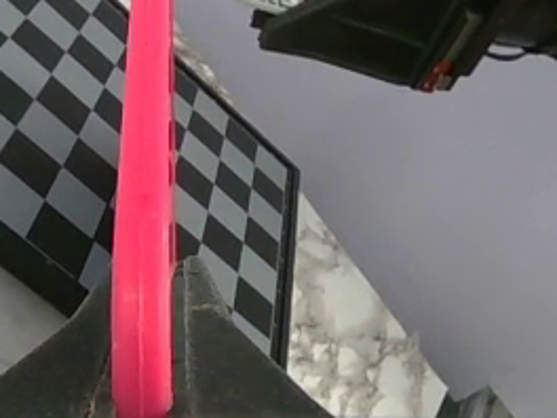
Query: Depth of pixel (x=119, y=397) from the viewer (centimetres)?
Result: around 8.3 centimetres
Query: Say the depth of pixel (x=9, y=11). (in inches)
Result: around 20.9 inches
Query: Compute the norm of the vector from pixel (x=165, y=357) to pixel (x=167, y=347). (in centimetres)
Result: around 0.2 centimetres
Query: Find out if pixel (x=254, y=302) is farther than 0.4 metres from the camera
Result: yep
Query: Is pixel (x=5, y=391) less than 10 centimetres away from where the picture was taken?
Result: yep
